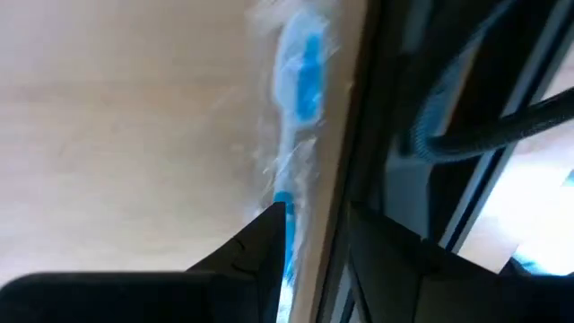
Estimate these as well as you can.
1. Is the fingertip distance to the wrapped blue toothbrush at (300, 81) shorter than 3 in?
Yes.
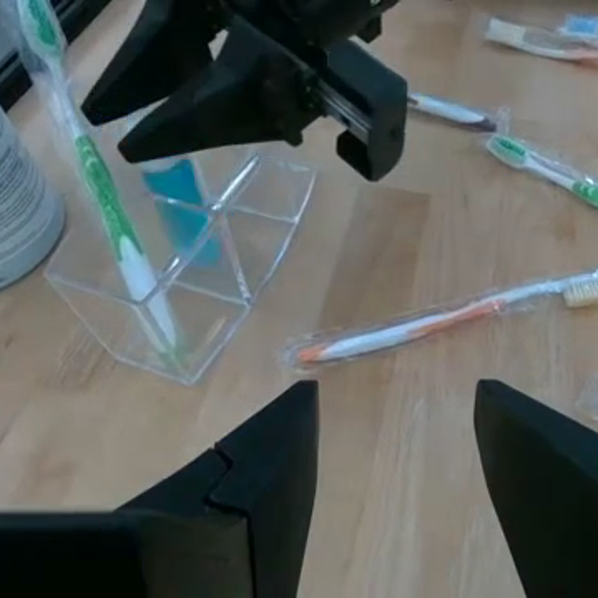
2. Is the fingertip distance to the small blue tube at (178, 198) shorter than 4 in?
No.
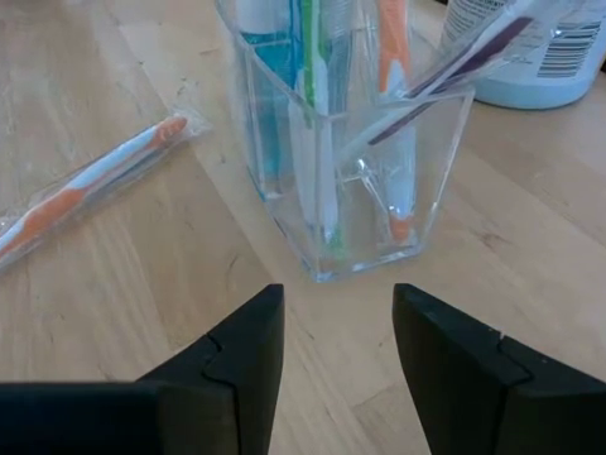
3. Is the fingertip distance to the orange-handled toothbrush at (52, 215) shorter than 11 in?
Yes.
